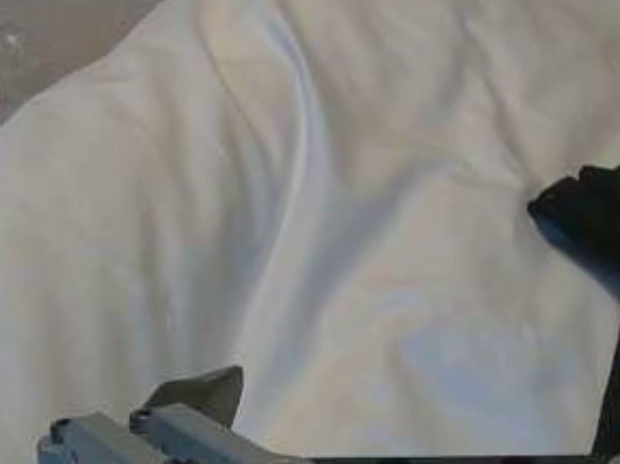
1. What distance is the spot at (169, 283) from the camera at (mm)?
about 361 millimetres
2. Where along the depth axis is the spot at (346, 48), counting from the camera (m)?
about 0.560 metres
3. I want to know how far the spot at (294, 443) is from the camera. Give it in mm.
about 355 millimetres
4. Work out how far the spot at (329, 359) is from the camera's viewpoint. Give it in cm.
about 38.7 centimetres
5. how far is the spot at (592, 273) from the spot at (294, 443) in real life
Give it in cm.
about 19.8 centimetres
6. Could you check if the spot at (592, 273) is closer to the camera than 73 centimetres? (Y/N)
Y
